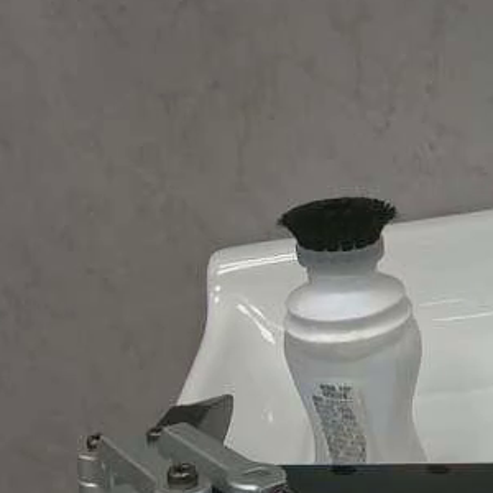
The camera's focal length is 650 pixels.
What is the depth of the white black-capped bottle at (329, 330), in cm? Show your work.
Physical span ~ 4.1 cm
Edges: (282, 332), (417, 328)
Apparent span = sqrt((417 - 282)**2 + (332 - 328)**2) = 135 px
Distance = focal length * physical span / apparent span = 650 * 4.1 / 135 = 19.7 cm
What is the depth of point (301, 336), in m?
0.193
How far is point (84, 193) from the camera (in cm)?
40.0
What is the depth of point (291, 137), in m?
0.382
